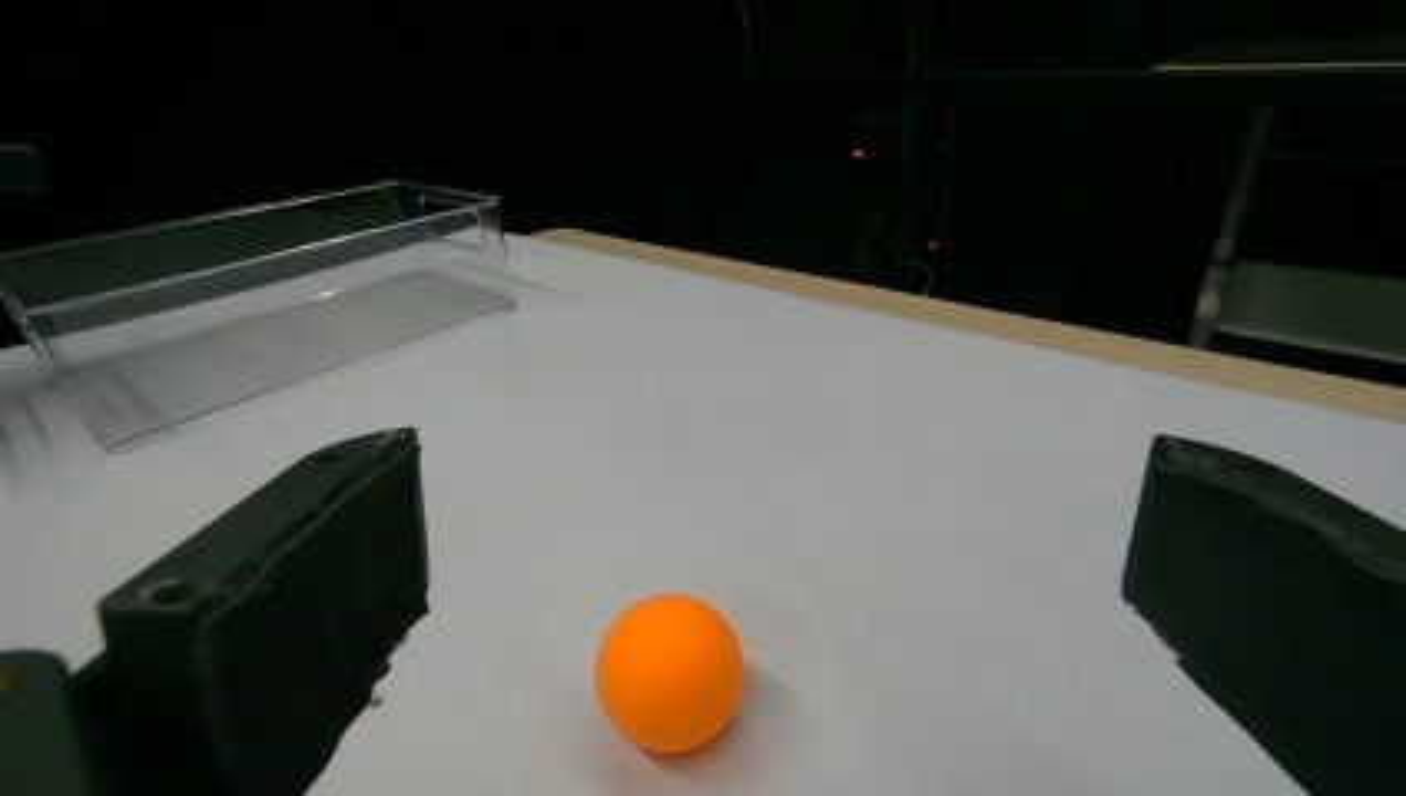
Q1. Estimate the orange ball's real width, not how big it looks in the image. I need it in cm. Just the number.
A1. 3.8

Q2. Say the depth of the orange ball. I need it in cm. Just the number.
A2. 17.7

